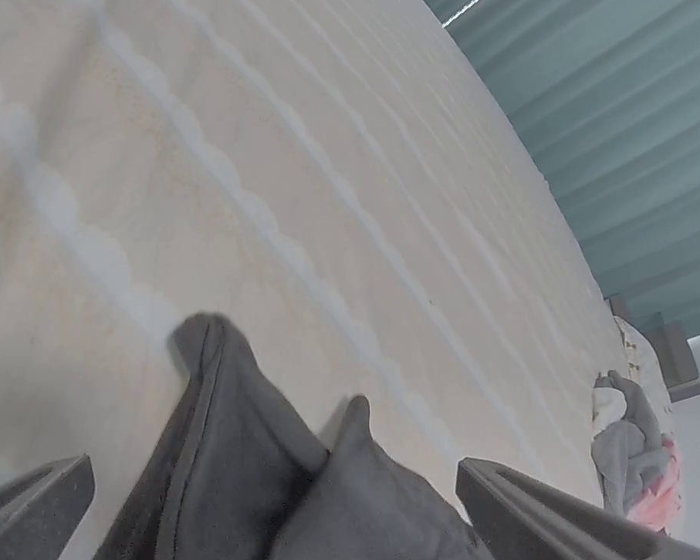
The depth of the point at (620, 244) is 61.4 inches.
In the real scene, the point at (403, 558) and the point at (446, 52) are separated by 38.2 inches, point to point.
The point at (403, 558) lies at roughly 6.3 inches from the camera.
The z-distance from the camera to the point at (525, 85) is 53.1 inches.
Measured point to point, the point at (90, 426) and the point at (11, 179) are 3.4 inches apart.
